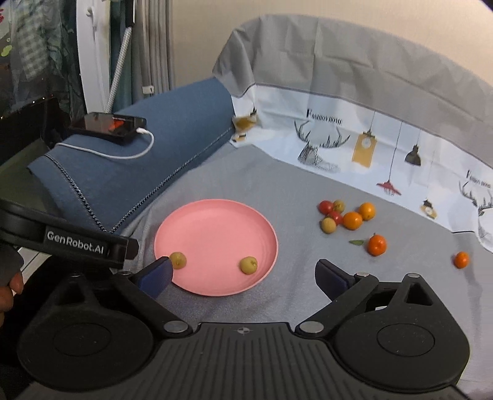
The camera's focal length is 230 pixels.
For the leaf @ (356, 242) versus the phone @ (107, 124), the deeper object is the leaf.
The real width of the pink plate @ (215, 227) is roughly 19.7 centimetres.
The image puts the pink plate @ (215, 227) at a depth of 40.7 centimetres.
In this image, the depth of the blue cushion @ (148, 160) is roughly 38.5 centimetres.
